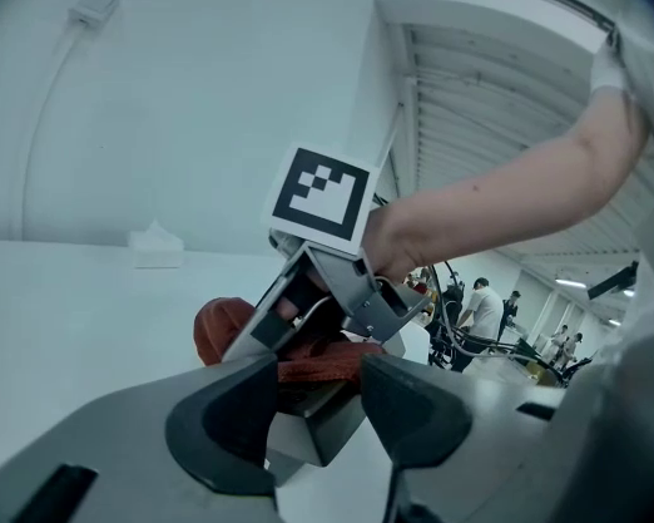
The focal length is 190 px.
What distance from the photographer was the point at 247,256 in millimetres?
587

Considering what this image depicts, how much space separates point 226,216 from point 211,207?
0.07 metres

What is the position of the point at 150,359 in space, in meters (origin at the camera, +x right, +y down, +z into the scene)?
(-0.186, 0.104, 0.140)

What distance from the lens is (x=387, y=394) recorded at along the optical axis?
71mm

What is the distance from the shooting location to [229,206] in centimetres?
59.3

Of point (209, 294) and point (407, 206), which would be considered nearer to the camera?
point (407, 206)

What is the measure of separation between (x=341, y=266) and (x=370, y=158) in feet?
5.62

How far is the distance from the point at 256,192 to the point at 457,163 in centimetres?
308.4

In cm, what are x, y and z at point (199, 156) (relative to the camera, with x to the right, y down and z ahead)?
(-35.1, -29.9, 42.5)

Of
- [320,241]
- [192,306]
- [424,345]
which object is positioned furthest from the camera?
[424,345]

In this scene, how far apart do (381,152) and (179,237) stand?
1.86 meters

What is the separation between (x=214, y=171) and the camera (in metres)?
0.49

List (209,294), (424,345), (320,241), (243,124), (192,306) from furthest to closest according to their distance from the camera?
(243,124)
(424,345)
(209,294)
(192,306)
(320,241)

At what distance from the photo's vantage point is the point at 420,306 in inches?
6.12

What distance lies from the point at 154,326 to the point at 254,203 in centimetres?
60.3

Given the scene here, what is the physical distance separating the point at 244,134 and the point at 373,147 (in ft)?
4.34

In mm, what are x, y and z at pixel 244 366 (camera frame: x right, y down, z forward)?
(-34, 45, 70)

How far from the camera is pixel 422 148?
251.8 centimetres

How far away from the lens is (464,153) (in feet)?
6.88

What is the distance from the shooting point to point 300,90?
0.59 metres

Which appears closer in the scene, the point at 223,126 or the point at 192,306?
the point at 192,306

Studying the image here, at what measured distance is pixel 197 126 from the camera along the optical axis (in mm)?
375

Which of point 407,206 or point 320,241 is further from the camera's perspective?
point 407,206
